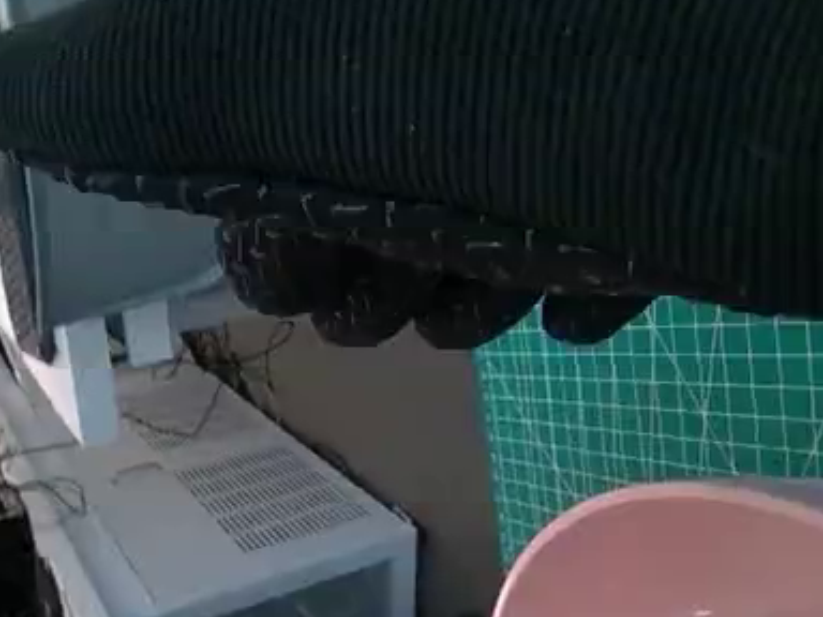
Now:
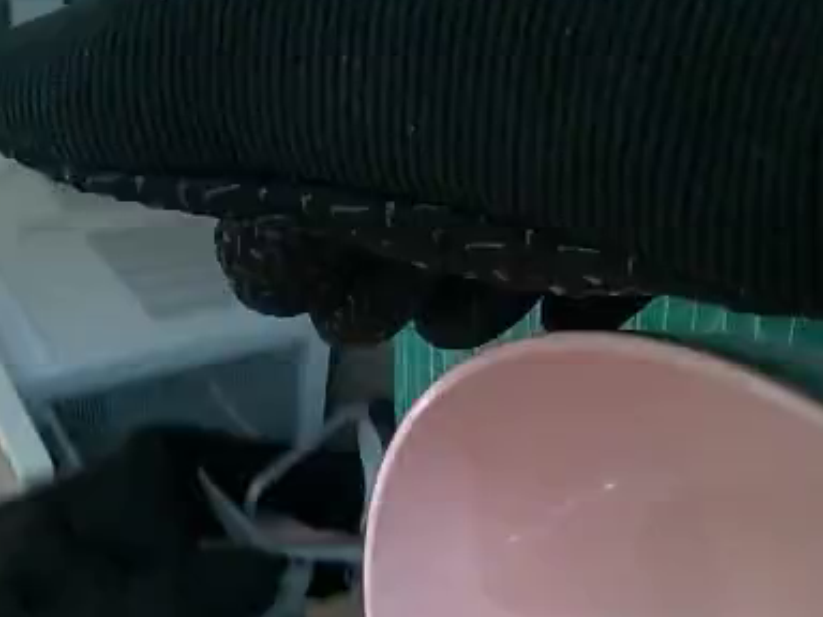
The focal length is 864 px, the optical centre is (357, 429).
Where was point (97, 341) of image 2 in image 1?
[193, 578]
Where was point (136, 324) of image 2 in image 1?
[228, 558]
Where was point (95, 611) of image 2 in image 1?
out of view
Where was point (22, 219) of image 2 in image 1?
[118, 463]
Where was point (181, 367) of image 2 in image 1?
[273, 597]
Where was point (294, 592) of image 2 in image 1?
out of view
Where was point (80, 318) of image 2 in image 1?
[175, 555]
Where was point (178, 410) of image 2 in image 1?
out of view
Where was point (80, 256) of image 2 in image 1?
[172, 494]
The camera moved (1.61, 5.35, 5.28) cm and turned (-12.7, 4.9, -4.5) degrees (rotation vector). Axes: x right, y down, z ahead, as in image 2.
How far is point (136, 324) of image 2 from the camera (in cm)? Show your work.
In image 1: (228, 558)
Lens distortion: small
Corrected for the turn = (228, 558) rotated by (12.7, -4.9, 4.5) degrees = (150, 352)
Shift in y = 352 − 324 = 28 px
Pixels from centre = 352 − 429 = -77 px
Depth = (focal length × move down − pixels from centre × move ahead) ÷ shift = (864 × 5.35 − (-77) × 5.28) ÷ 28 = (4622.4 − (-406.56)) ÷ 28 = 5028.96 ÷ 28 = 179.6 cm
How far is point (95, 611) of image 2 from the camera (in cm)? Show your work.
In image 1: out of view, so can't triangulate
Depth ≈ 116.7 cm
